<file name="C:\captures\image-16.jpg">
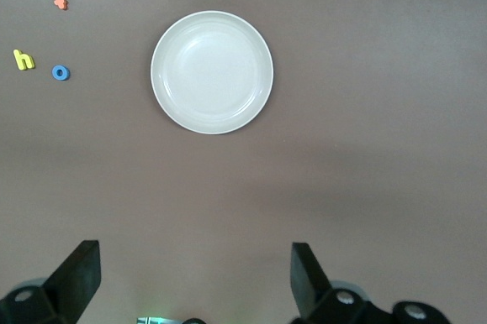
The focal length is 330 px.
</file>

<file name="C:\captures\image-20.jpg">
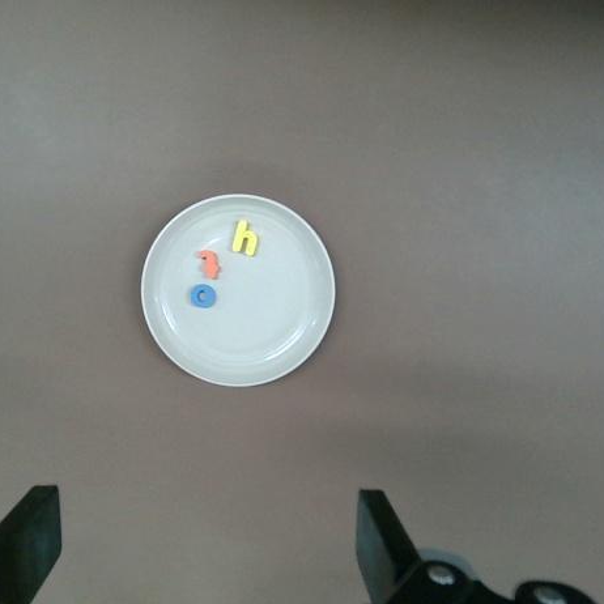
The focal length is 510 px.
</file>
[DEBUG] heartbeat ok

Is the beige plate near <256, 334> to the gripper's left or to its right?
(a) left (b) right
b
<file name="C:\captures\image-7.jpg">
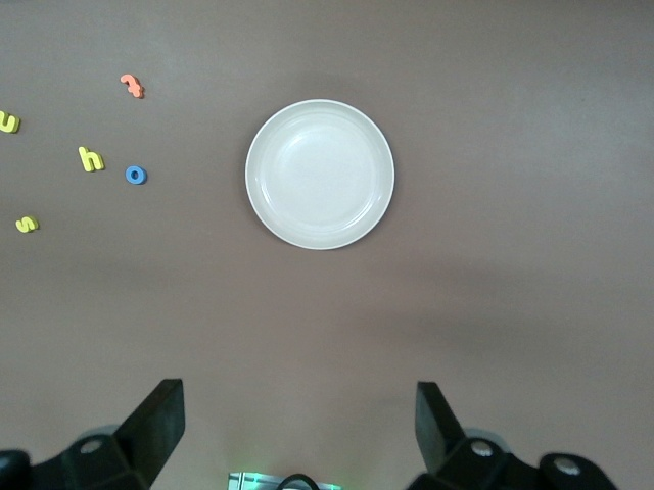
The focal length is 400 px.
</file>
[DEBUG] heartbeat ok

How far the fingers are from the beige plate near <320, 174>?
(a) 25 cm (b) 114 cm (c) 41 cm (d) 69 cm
c
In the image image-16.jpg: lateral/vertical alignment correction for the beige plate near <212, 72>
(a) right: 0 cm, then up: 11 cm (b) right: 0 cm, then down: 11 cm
a
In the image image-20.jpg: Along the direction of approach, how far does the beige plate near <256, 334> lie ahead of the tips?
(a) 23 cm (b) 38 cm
b
